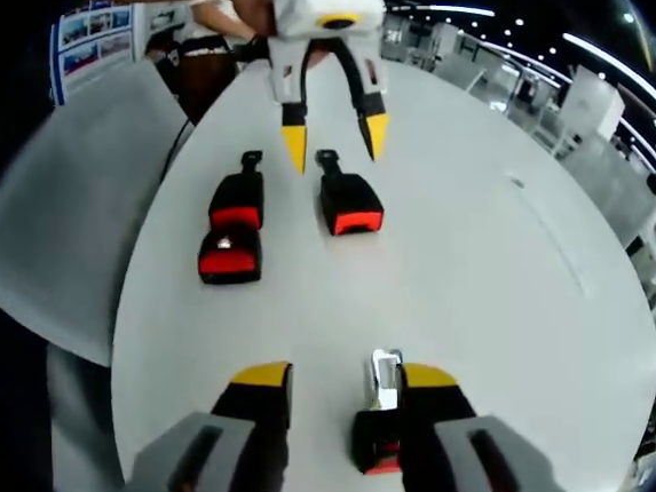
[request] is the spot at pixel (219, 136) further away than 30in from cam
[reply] No.
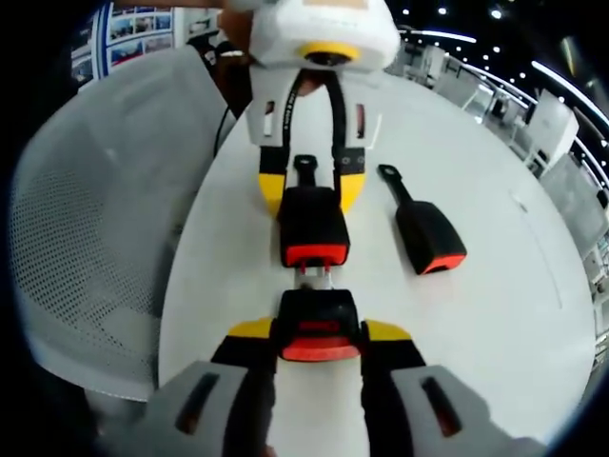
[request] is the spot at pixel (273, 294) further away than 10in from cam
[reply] No.
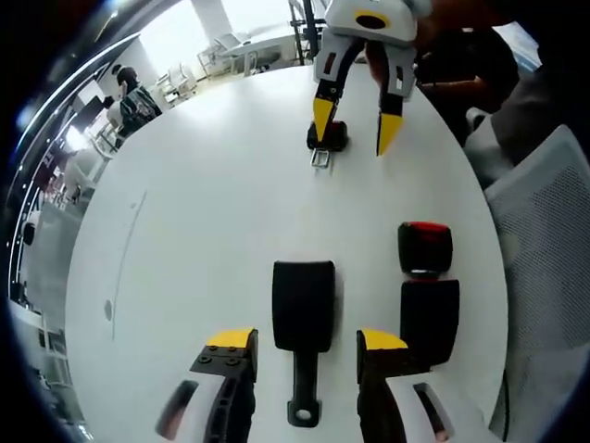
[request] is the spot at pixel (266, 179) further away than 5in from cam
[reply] Yes.
